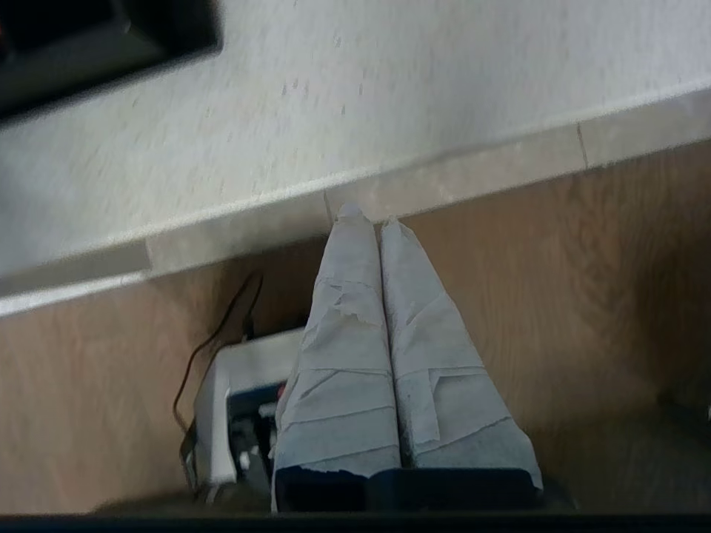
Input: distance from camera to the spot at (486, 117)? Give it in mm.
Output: The spot at (486, 117) sits about 303mm away.
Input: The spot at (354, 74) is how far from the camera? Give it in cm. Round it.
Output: 31cm or so.
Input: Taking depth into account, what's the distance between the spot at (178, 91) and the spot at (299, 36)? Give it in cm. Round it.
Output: 9cm
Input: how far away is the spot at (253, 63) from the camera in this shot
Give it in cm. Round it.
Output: 31cm, roughly.
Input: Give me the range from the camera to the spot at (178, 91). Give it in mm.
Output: The camera is 320mm from the spot at (178, 91).
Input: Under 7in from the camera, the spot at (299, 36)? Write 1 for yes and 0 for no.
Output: 0
